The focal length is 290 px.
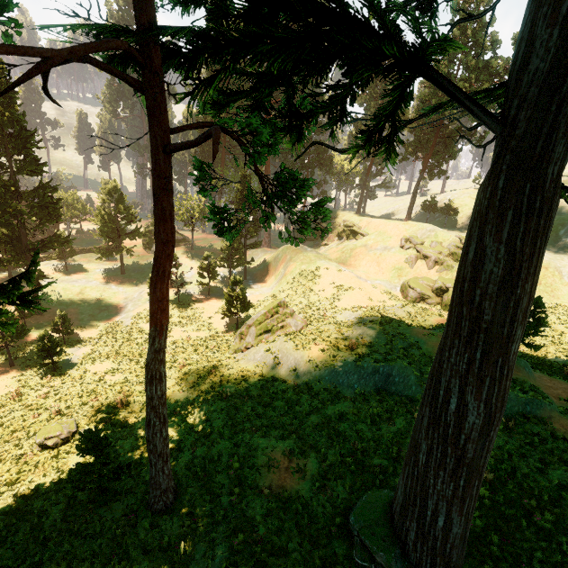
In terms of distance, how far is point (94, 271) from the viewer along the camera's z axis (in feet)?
147

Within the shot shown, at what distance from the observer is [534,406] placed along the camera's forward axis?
13047 mm

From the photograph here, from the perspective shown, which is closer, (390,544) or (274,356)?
(390,544)

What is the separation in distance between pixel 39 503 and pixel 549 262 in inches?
1795

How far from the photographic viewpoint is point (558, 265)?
3174 centimetres

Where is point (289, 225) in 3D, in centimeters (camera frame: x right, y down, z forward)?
(148, -1580, 7765)

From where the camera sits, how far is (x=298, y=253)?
1689 inches

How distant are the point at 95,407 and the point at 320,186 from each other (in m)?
55.6

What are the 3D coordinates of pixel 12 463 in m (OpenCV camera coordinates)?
(-12.98, 8.55, 13.84)

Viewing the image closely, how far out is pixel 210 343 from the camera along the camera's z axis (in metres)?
27.0

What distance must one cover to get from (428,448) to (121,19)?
10469cm

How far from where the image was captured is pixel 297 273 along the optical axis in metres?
39.7

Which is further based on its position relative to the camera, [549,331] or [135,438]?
[549,331]

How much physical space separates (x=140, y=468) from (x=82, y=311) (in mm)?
29832

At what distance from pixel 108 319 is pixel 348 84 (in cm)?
3701

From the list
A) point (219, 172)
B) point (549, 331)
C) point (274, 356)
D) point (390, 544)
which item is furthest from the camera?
point (219, 172)

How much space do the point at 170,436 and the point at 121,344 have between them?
15.2 metres

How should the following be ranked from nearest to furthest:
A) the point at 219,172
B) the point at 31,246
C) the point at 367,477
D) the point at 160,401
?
the point at 160,401
the point at 367,477
the point at 31,246
the point at 219,172

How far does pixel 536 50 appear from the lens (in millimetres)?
4695

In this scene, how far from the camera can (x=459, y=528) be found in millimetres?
7270

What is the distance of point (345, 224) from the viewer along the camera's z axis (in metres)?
51.6

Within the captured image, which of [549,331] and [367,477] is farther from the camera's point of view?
[549,331]

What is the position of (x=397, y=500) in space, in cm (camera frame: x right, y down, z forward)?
(330, 628, 837)
